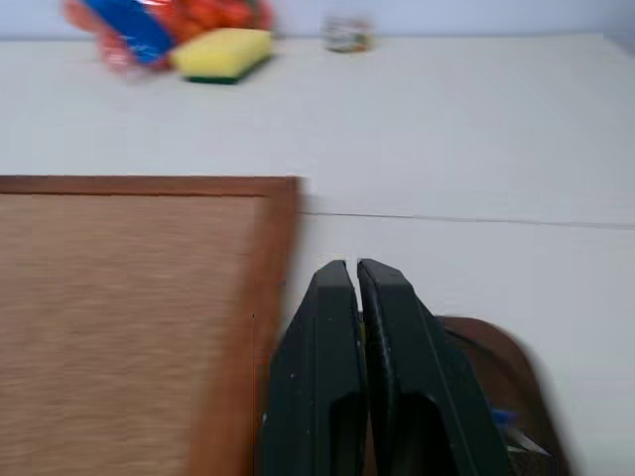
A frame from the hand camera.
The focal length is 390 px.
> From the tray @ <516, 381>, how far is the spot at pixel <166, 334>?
about 0.127 m
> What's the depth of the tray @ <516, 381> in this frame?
about 0.127 m
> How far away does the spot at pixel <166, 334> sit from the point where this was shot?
about 0.149 m
